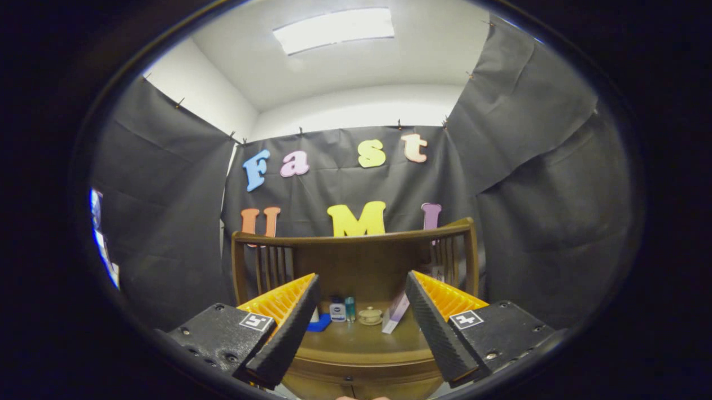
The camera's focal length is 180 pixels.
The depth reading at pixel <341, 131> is 121.7 centimetres.
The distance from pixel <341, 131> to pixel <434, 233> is 113.6 centimetres.
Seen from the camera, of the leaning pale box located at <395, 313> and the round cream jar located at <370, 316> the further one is the round cream jar.
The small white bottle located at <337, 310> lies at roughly 54.6 centimetres from the camera.
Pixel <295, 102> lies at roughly 193.1 centimetres from the camera.
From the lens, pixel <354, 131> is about 120.6 centimetres away.
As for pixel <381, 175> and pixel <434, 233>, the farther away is pixel <381, 175>.
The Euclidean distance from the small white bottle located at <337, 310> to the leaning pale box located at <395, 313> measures 23.6 centimetres.
